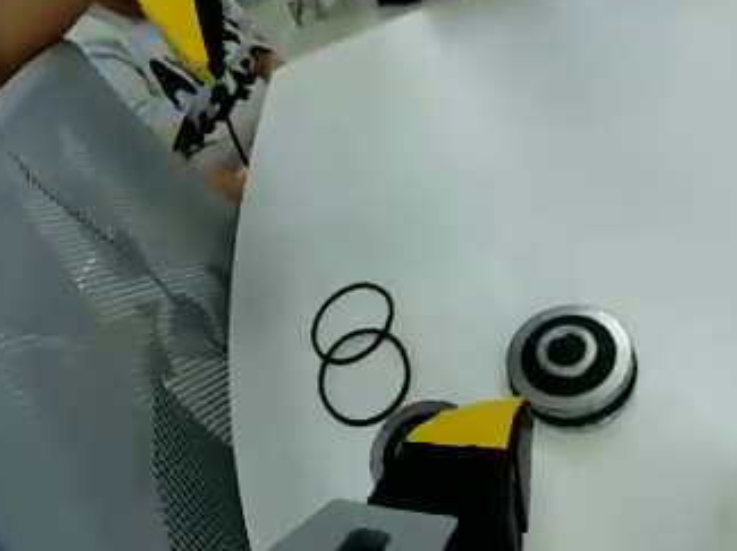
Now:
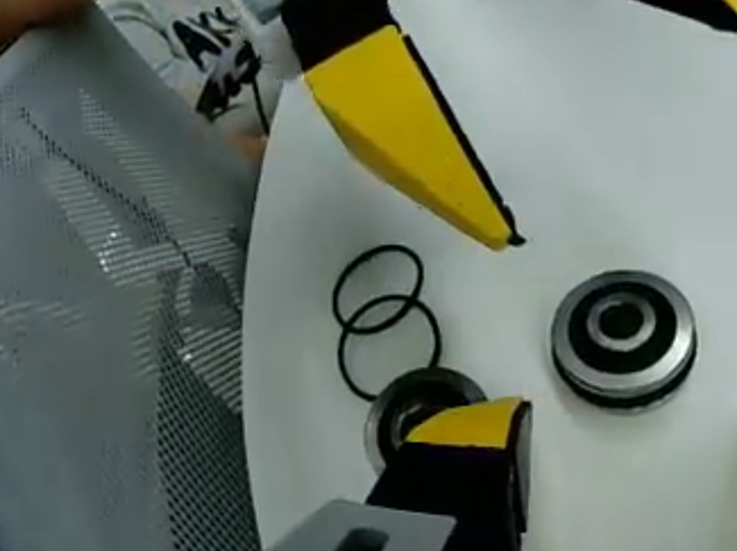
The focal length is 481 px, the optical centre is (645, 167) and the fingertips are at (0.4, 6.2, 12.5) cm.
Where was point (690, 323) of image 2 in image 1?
[629, 351]
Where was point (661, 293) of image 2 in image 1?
[602, 325]
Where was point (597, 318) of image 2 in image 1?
[545, 348]
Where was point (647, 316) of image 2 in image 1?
[589, 345]
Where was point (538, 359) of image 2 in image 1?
[498, 384]
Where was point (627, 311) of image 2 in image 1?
[571, 341]
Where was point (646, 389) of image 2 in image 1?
[592, 409]
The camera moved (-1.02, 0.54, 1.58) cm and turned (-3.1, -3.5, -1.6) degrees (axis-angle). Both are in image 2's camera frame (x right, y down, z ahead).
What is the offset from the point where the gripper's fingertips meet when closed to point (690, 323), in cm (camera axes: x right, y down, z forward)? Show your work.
In image 1: (629, 351)
Lens distortion: too large to triangulate
Estimated depth: about 13.2 cm
Right of the camera = (x - centre x) * depth / focal length = (690 - 645) * 13.2 / 481 = 1.2 cm
Down from the camera = (y - centre y) * depth / focal length = (323 - 167) * 13.2 / 481 = 4.3 cm
Offset = (right, down, depth) - fingertips = (1.2, 4.3, 13.2) - (0.4, 6.2, 12.5) = (0.8, -1.9, 0.7) cm
Between the fingers? maybe
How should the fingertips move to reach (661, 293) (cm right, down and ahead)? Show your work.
In image 1: (602, 325)
Lens distortion: too large to triangulate
Estimated depth: about 14.0 cm
Right of the camera = (x - centre x) * depth / focal length = (661 - 645) * 14.0 / 481 = 0.5 cm
Down from the camera = (y - centre y) * depth / focal length = (293 - 167) * 14.0 / 481 = 3.7 cm
Offset = (right, down, depth) - fingertips = (0.5, 3.7, 14.0) - (0.4, 6.2, 12.5) = (0.1, -2.5, 1.5) cm
Between the fingers? no
